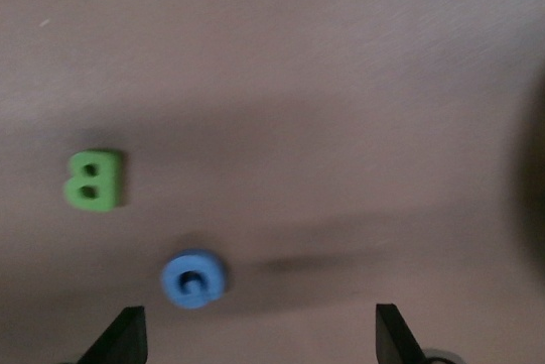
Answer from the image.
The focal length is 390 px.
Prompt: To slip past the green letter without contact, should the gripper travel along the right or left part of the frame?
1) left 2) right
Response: 2

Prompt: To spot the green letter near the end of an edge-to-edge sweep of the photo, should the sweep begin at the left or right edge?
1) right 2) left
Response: 1

